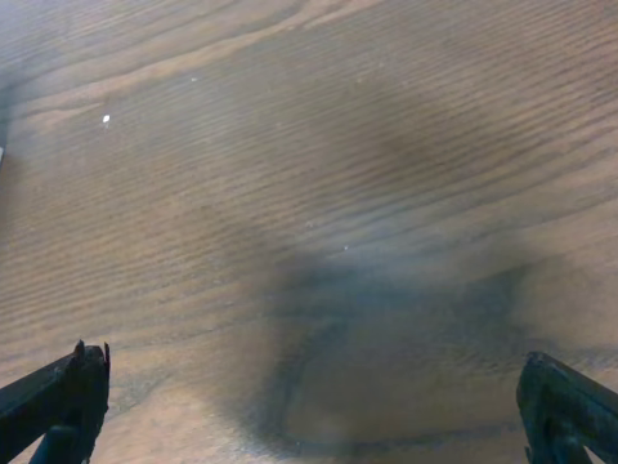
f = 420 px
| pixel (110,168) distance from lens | 9.6 in |
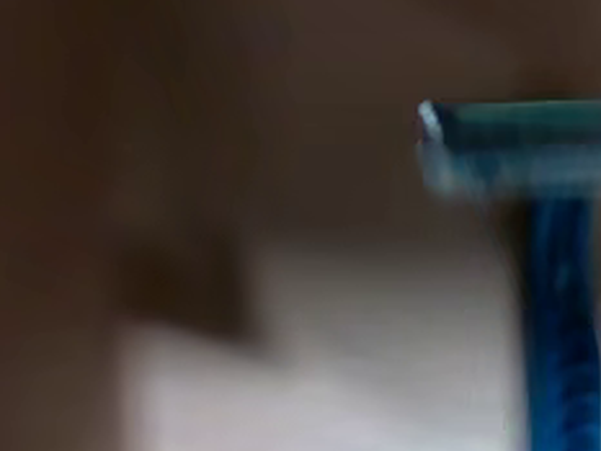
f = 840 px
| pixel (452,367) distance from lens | 4.8 in |
